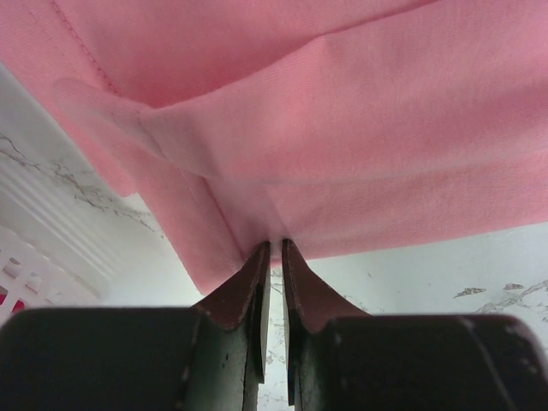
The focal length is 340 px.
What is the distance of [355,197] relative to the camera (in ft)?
0.422

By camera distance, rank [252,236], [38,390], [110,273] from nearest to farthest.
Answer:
[38,390], [252,236], [110,273]

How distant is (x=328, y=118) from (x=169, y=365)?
92mm

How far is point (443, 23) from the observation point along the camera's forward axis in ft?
0.293

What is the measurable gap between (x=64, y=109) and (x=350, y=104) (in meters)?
0.089

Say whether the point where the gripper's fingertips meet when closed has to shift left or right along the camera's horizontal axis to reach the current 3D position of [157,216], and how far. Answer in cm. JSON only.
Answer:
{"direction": "left", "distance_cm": 4.6}

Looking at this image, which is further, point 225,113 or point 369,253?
point 369,253

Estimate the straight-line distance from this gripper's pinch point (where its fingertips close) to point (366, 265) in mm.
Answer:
45

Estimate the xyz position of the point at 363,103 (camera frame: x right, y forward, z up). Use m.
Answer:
(0.026, 0.105, 0.032)

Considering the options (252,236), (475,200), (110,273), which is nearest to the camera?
(475,200)

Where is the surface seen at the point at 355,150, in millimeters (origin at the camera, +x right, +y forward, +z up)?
(26, 115, 19)

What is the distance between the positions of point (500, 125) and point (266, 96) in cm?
7.5

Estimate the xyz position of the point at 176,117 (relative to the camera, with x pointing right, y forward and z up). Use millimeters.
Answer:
(-32, 106, 28)

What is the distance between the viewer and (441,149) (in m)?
0.112

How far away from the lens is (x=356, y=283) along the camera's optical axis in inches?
6.58

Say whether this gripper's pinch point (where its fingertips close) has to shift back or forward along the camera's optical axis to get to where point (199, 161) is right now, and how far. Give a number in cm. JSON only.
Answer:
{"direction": "back", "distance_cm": 3.2}

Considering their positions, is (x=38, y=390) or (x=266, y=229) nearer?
(x=38, y=390)

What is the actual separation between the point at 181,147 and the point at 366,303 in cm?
12.5

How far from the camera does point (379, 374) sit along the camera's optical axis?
1.20 inches

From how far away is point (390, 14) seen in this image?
0.295 ft

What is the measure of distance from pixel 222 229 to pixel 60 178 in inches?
2.62

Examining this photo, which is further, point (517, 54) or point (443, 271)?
point (443, 271)

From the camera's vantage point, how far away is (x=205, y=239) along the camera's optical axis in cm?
14.5

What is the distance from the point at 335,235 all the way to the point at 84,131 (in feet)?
0.326

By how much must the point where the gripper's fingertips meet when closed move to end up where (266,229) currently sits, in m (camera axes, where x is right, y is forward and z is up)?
(-0.003, -0.007, 0.009)

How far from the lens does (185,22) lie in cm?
9.2

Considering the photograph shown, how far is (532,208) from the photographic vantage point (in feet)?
0.415
